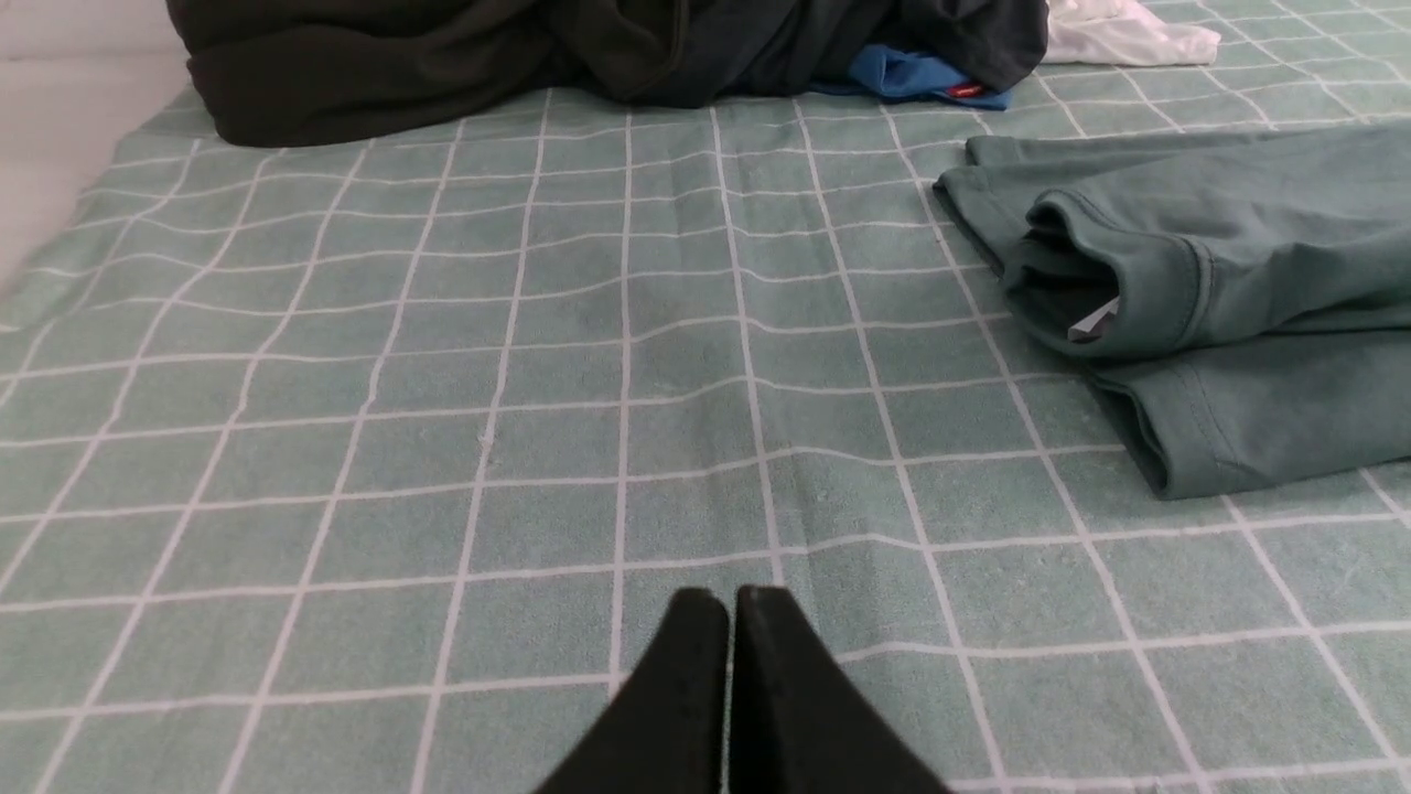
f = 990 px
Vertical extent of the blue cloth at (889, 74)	25 mm
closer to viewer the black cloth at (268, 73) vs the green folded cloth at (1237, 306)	the green folded cloth
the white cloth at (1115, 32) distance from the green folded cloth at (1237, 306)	346 mm
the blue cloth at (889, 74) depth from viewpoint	553 mm
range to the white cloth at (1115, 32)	592 mm
